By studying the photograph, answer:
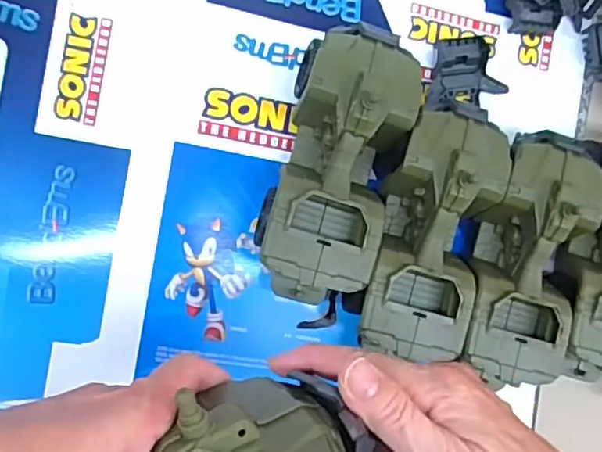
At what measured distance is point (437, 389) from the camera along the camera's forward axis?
25.6 cm

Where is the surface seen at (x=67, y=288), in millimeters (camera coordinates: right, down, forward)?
(-169, 45, 439)

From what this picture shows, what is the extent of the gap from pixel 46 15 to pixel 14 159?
10.6 centimetres

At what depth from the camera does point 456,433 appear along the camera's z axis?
245 millimetres

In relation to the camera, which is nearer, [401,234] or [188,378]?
[188,378]

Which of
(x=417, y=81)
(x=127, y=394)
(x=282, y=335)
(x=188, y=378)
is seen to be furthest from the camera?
(x=282, y=335)

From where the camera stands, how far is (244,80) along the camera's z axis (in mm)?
461

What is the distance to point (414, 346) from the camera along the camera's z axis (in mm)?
420

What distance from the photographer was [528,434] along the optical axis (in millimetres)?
258

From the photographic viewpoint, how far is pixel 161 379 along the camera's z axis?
244mm

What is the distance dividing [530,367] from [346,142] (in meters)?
0.208

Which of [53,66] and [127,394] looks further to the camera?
[53,66]

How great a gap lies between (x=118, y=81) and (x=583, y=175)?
1.135ft

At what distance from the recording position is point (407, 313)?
42.1 cm

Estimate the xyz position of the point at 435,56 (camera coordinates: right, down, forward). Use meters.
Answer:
(0.107, -0.135, 0.484)

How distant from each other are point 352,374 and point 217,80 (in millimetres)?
282

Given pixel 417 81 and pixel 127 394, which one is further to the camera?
pixel 417 81

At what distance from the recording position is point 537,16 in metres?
0.486

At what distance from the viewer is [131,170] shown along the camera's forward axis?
44.7cm

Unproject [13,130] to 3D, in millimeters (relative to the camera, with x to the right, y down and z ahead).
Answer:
(-204, -68, 433)

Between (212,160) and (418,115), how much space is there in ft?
0.511

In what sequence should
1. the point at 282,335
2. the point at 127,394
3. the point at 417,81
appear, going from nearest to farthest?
the point at 127,394
the point at 417,81
the point at 282,335

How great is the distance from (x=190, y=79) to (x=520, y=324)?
308 mm
